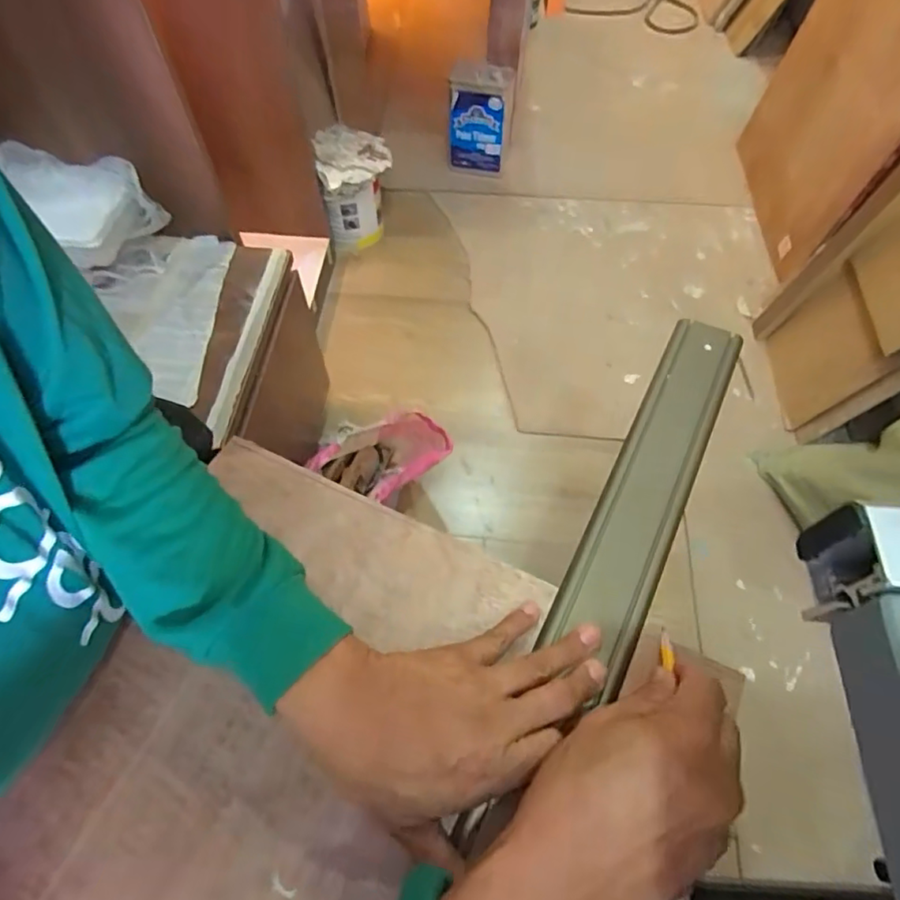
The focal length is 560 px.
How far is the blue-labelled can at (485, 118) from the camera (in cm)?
151.4
